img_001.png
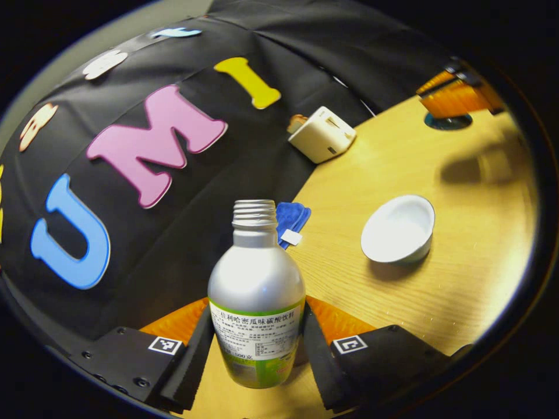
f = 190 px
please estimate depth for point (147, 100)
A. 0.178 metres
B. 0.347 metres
B. 0.347 metres
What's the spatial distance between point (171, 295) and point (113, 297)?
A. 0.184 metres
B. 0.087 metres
A. 0.184 metres
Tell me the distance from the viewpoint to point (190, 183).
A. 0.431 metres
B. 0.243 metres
A. 0.431 metres
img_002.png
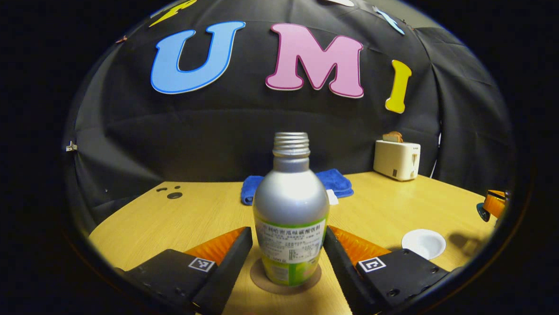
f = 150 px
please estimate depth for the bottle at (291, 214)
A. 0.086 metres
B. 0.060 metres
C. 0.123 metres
A. 0.086 metres
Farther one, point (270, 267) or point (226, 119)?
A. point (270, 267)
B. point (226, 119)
B. point (226, 119)
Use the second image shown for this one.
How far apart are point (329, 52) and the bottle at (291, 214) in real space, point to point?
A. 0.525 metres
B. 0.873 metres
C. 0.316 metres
A. 0.525 metres
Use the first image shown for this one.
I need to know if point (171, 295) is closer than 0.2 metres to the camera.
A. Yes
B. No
B. No
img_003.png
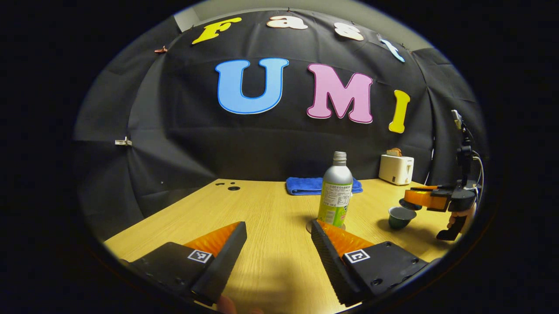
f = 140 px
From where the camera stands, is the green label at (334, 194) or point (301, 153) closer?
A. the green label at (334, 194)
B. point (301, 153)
A. the green label at (334, 194)
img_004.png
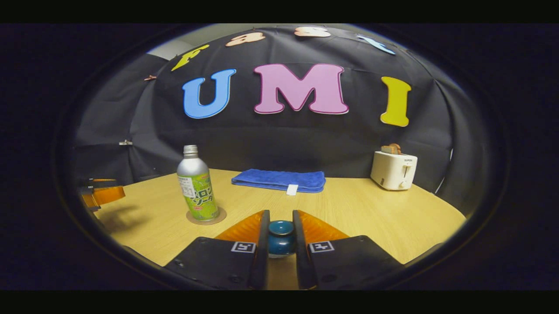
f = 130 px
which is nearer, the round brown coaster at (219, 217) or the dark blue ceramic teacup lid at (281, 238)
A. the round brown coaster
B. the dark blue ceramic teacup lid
B. the dark blue ceramic teacup lid
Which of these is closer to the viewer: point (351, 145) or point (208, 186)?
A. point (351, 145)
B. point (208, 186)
B. point (208, 186)
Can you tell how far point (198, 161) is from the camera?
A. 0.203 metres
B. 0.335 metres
A. 0.203 metres
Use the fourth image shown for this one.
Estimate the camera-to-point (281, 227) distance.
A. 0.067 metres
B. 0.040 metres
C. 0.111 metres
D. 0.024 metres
C. 0.111 metres
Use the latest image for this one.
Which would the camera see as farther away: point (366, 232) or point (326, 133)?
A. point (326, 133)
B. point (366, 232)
A. point (326, 133)
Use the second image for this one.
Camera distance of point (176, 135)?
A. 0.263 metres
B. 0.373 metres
B. 0.373 metres
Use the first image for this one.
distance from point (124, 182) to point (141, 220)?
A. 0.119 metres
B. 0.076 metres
A. 0.119 metres
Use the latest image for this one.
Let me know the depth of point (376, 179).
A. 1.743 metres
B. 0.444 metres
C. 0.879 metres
B. 0.444 metres
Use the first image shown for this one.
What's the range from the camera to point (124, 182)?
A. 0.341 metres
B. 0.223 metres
A. 0.341 metres
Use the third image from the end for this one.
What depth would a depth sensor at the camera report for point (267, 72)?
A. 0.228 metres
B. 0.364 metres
B. 0.364 metres
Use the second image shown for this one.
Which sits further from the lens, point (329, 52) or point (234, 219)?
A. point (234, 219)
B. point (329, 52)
B. point (329, 52)
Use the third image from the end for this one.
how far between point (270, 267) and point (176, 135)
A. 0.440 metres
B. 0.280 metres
A. 0.440 metres
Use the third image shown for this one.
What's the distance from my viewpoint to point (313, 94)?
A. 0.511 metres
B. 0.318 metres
A. 0.511 metres
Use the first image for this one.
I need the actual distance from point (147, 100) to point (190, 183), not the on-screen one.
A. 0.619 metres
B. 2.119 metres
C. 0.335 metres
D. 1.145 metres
C. 0.335 metres
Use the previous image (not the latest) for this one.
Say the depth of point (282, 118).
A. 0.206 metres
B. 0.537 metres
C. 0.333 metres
B. 0.537 metres
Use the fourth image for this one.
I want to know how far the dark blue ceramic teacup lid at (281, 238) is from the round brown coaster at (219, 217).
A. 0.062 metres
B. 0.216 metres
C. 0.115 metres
B. 0.216 metres
